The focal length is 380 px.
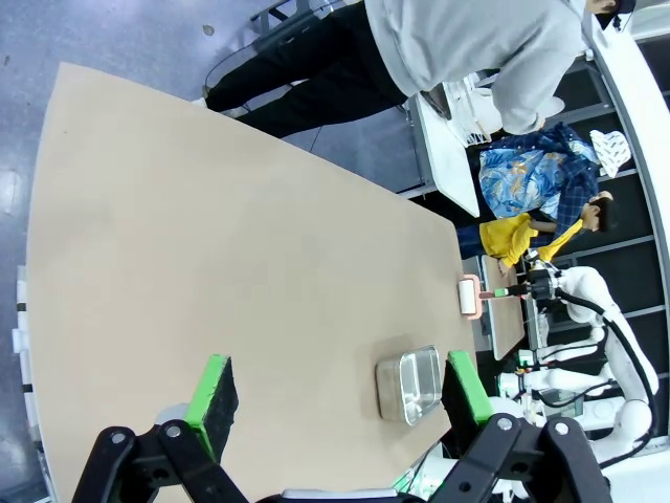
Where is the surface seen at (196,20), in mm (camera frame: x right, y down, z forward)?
(-686, -1177, 1548)

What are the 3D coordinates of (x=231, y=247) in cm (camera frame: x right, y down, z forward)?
(-12.2, -1.1, 44.3)

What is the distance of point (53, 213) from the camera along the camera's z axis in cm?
27.1

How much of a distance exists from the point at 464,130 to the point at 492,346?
3.835 feet

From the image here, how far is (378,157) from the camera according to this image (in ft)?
9.429

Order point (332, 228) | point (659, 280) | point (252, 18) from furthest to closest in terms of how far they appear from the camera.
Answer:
point (659, 280)
point (252, 18)
point (332, 228)

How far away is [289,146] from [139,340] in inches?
14.66

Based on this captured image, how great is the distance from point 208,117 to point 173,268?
0.668ft

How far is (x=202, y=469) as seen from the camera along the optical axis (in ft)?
0.273

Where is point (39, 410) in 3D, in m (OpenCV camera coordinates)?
(-0.241, 0.125, 0.224)

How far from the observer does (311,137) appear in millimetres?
2156

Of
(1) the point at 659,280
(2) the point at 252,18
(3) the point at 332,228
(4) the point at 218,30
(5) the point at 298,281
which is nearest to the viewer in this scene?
(5) the point at 298,281

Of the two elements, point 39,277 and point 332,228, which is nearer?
point 39,277

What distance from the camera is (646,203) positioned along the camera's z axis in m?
2.938

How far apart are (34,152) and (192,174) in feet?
3.139

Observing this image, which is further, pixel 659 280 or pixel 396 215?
pixel 659 280

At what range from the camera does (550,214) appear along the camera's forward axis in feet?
5.880

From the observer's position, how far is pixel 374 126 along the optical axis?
9.614ft

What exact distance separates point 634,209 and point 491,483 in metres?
4.279

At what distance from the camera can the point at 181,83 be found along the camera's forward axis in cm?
144.6

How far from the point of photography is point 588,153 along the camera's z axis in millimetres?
1584

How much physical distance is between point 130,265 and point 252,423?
0.740 ft

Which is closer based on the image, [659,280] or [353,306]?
[353,306]
